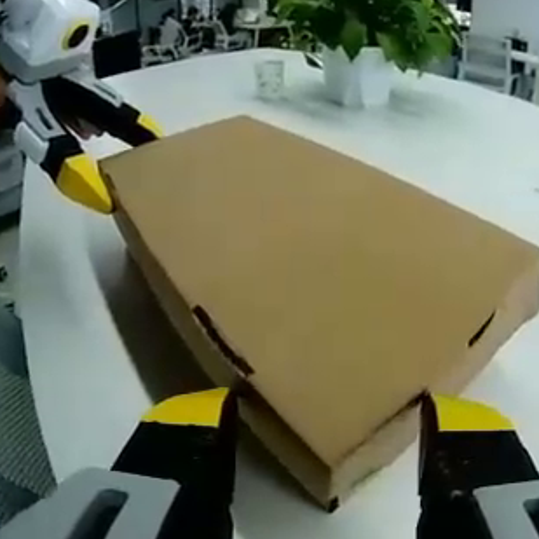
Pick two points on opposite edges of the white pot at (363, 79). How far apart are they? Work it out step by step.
Physical span ≈ 14.9 cm
Edges: (323, 80), (395, 77)
Apparent span = sqrt((395 - 323)^2 + (80 - 77)^2) = 72 px
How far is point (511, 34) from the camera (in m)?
4.258
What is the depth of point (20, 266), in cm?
28.4
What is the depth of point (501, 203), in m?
0.404
